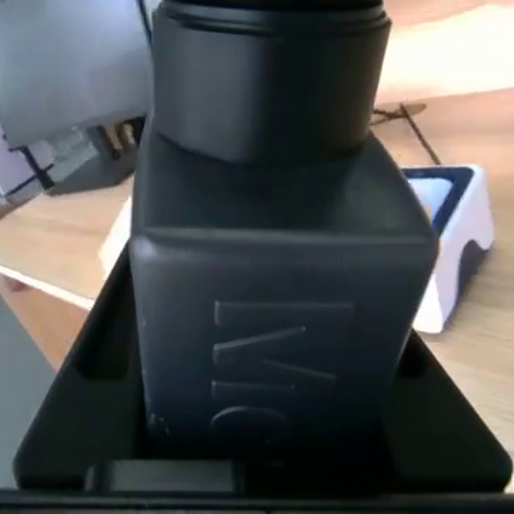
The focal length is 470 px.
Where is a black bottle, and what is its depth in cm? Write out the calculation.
Position in the image: (283, 243)
Edges: (133, 229), (431, 229)
Size in the image = 431 − 133 = 298 px
True size ≈ 3.6 cm
Depth = focal length × true size ÷ size in the image = 470 × 3.6 ÷ 298 = 5.7 cm
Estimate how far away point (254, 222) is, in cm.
5.6
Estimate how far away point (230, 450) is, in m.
0.075
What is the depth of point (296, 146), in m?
0.062
